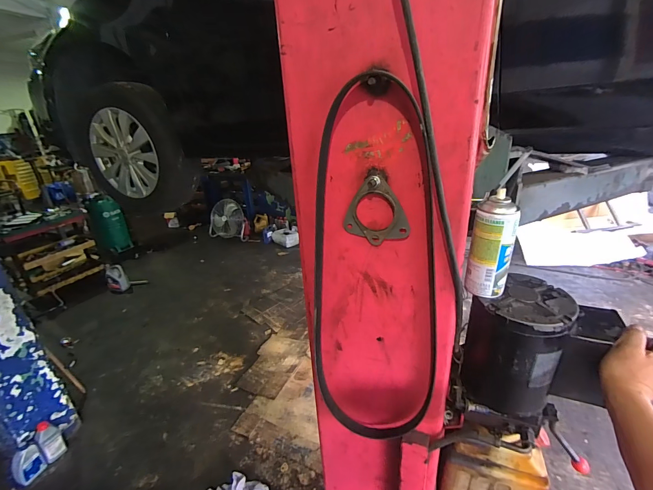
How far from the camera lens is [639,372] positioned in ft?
1.490

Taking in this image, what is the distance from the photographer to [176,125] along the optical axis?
4.851ft

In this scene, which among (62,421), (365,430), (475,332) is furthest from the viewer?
(62,421)

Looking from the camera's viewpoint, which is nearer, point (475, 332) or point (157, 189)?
point (475, 332)

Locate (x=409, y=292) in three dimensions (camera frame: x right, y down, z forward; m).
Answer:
(0.143, 0.081, 0.548)

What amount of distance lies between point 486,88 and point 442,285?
287 mm

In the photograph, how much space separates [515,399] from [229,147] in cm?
164.0

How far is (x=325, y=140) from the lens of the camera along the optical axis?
47.3 centimetres

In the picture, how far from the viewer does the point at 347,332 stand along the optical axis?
2.087ft

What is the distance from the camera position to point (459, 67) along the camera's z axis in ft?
1.301

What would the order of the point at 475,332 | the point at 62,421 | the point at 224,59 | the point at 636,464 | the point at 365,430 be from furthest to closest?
the point at 62,421
the point at 224,59
the point at 365,430
the point at 475,332
the point at 636,464

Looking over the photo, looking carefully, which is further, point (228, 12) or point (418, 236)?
point (228, 12)

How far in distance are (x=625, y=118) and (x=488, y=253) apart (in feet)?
4.049

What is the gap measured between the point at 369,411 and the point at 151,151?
1.586m

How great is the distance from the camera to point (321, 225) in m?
0.537

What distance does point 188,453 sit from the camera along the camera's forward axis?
5.960ft

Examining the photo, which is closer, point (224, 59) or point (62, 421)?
point (224, 59)

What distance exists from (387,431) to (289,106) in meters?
0.671

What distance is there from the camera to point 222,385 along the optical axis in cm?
224.4

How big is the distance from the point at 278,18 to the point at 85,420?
2.790m

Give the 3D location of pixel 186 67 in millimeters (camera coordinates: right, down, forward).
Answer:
(-632, -799, 1440)

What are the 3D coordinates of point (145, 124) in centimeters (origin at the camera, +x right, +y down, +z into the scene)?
(-86.6, -57.7, 153.2)

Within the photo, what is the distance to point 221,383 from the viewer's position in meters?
2.253
